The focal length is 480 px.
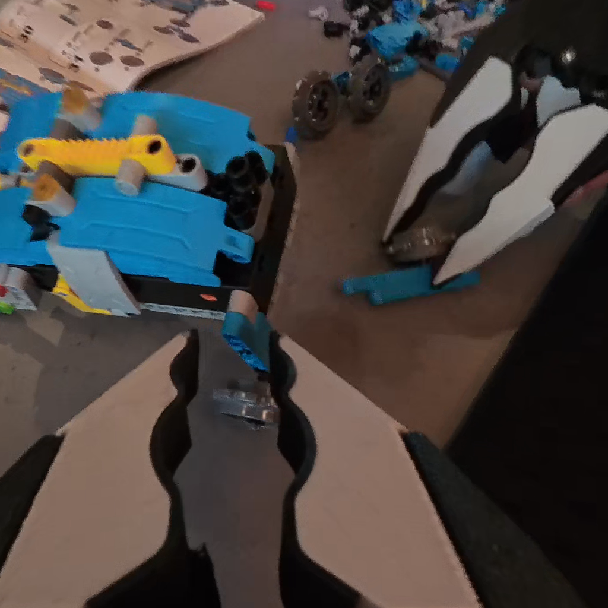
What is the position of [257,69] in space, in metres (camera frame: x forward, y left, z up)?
(0.408, 0.041, 0.177)

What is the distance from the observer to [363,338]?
0.26 m

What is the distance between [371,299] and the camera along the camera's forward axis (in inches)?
10.92

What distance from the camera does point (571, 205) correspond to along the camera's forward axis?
38.0 centimetres

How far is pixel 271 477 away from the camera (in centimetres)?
20.3

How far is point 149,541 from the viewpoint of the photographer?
64mm

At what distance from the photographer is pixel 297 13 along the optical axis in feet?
1.56

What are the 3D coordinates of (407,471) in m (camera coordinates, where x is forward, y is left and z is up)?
(0.085, -0.018, -0.031)

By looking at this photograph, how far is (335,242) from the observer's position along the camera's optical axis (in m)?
0.30

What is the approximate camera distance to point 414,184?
29.1 centimetres

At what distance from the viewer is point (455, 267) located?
0.906 feet

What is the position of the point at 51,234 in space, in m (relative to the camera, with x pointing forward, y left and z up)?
(0.159, 0.087, 0.022)
